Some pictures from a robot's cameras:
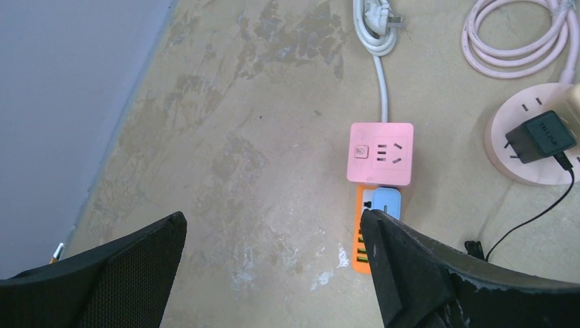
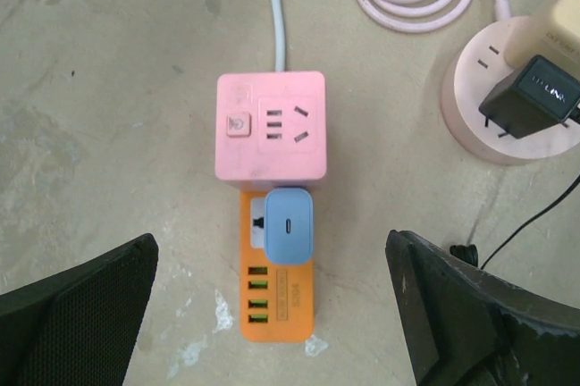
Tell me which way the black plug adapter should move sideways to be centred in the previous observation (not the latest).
Left.
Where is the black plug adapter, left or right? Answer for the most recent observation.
Right.
